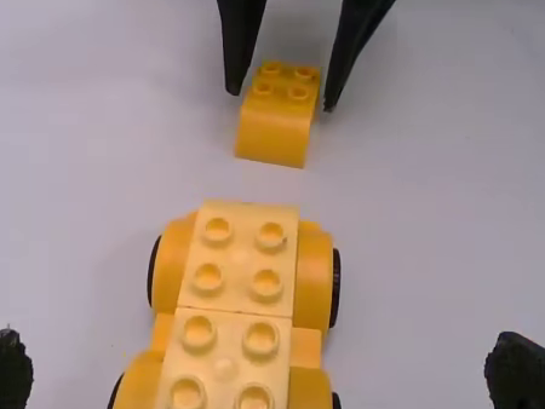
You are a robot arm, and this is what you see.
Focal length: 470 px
### What's the front-to-back distance from the car at 237,316 to the spot at 112,363, relative to the camera (millimeters)? A rough figure will do. Tell me briefly.
Looks like 29 mm.

### So how far is the spot at 161,332 from the car at 237,316 (millimeters)? A rough figure will do. Tell me briefly.
I get 28 mm.

### the depth at the spot at 101,370 (millimeters)? A rough figure will do. Tell me briefly.
Estimated at 155 mm.

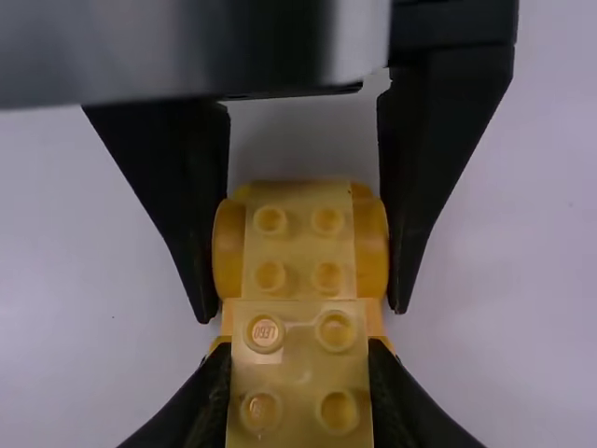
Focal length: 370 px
### What's the front-to-back distance from the pale yellow block at 298,378 to the spot at 348,167, relative to the camera (millimeters)? A rough figure will do. Tell me briefly.
Looks like 74 mm.

### So how far is the pale yellow block at 298,378 from the spot at 84,273 (millimeters)? A rough figure will do. Tell me briefly.
I get 105 mm.

### the depth at the spot at 84,273 (millimeters)? A rough figure will do. Tell me briefly.
Estimated at 143 mm.

